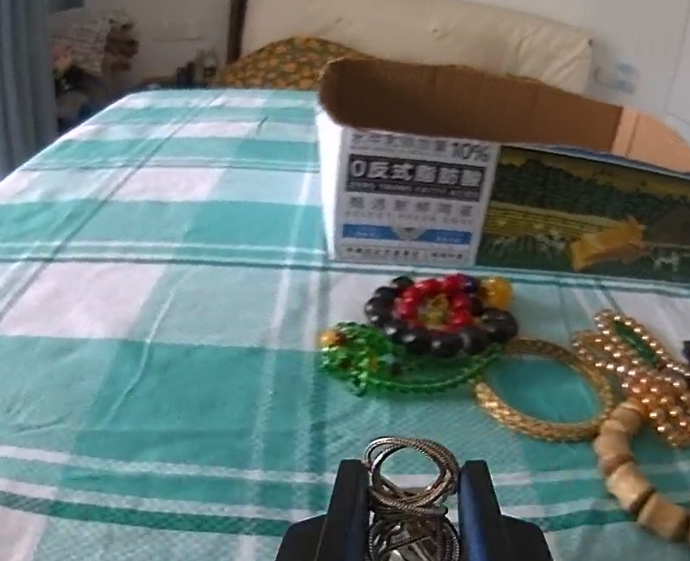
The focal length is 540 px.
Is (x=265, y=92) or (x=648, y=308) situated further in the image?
(x=265, y=92)

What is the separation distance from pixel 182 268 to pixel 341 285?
0.300ft

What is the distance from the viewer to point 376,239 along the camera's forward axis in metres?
0.31

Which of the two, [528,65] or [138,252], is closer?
[138,252]

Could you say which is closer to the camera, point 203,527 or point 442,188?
point 203,527

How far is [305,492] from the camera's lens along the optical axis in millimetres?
171

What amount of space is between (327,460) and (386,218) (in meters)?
0.16

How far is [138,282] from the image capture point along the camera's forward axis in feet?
0.92

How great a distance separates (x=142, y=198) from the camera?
1.275 ft

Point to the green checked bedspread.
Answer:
(65,374)

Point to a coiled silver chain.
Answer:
(410, 549)

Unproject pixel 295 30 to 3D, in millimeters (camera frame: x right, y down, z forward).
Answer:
(-247, -1141, 2271)

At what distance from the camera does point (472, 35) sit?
2.30 m

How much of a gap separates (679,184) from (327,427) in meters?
0.27

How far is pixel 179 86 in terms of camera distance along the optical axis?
2460mm

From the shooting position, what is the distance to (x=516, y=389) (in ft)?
0.74

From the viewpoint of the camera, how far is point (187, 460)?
0.584 ft

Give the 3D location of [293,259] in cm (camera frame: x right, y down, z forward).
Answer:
(-3.1, -1.3, 31.8)

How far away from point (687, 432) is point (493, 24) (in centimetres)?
252.3
